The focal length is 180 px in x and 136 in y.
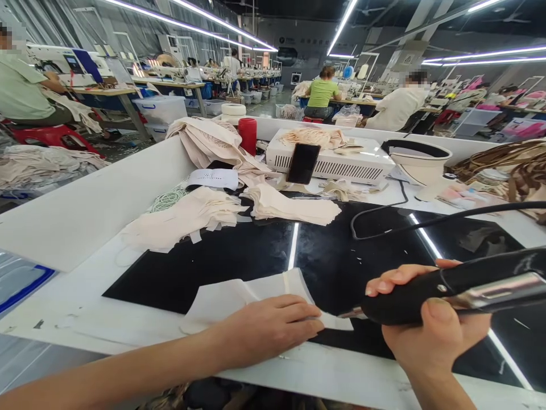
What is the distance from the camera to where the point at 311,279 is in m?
0.317

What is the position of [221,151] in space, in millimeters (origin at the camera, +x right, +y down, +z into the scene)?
(-151, -210, 517)

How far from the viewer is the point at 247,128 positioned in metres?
0.583

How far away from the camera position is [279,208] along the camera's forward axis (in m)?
0.411

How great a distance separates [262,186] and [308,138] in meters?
0.257

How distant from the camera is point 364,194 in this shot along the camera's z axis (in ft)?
1.753

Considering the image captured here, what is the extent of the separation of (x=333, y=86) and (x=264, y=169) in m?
2.683

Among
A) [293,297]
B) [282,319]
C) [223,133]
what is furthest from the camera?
[223,133]

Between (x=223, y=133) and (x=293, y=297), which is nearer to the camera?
(x=293, y=297)

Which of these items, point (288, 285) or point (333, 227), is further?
point (333, 227)

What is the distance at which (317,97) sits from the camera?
7.639 ft

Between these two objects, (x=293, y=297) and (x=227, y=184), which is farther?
(x=227, y=184)

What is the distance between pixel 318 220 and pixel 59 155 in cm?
169.6

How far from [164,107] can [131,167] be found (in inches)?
86.89

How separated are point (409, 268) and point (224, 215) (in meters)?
0.326

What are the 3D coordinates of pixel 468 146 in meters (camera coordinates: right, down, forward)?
(0.773, -0.305, 0.712)

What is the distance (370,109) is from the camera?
2.744m

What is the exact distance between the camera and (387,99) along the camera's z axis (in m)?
2.122

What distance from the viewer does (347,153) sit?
542 millimetres

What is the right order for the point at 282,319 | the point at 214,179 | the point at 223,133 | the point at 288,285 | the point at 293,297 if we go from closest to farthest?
the point at 282,319
the point at 293,297
the point at 288,285
the point at 214,179
the point at 223,133

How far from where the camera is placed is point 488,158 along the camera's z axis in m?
0.654

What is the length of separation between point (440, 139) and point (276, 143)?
67.6 cm

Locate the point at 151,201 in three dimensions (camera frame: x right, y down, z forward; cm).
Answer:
(-30.0, -1.2, 42.6)
